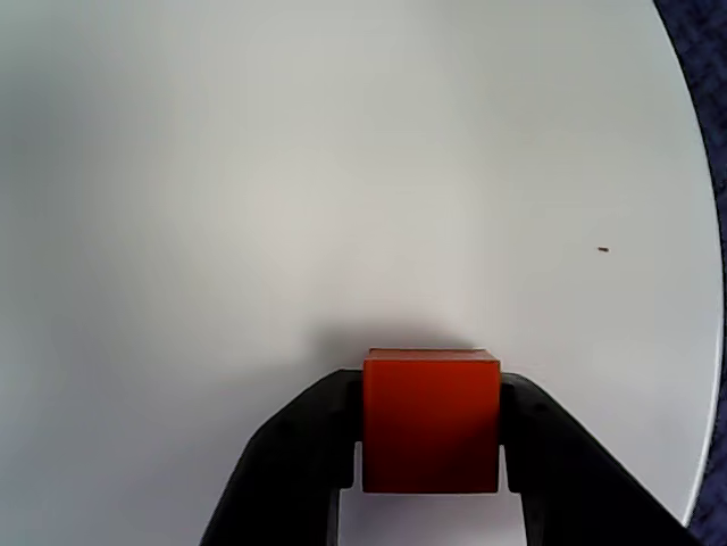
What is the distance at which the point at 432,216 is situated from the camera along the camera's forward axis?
4.87 inches

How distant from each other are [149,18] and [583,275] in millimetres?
111

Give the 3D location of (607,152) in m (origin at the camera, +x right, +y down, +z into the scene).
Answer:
(0.044, -0.026, 0.131)

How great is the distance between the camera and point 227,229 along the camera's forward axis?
116mm

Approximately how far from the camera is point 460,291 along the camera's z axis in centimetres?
12.3

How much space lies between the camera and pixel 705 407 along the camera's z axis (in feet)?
0.429

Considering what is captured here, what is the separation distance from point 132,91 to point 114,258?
3.5 centimetres

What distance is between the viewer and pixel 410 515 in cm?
11.6

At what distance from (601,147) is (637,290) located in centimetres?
3.3

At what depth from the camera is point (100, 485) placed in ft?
0.342

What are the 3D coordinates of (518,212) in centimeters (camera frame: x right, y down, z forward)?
(2.3, -1.2, 12.7)

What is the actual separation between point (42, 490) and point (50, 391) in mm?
22

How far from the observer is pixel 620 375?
0.128 m

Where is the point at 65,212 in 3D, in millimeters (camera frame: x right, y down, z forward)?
(-70, -12, 109)

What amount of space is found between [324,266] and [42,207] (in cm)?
6.2

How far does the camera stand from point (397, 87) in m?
0.125

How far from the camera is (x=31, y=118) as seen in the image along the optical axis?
0.355ft

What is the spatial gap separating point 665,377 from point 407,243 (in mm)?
66
